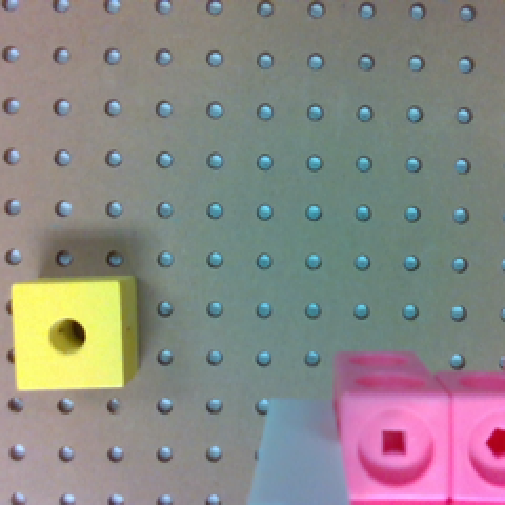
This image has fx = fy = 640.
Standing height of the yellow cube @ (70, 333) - 31 mm
